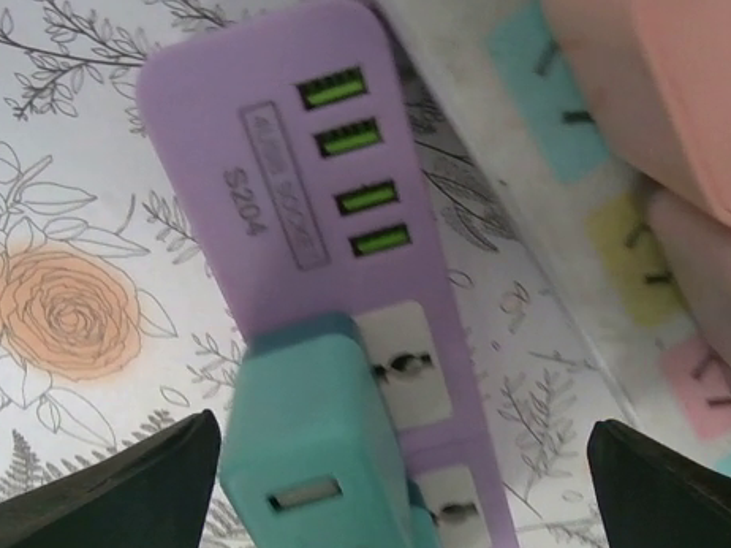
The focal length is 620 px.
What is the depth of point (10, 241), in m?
0.156
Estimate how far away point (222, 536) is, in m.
0.212
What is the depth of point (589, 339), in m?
0.148
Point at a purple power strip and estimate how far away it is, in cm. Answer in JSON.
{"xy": [236, 137], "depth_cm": 11.9}
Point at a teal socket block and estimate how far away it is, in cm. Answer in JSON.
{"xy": [314, 474], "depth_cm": 10.2}
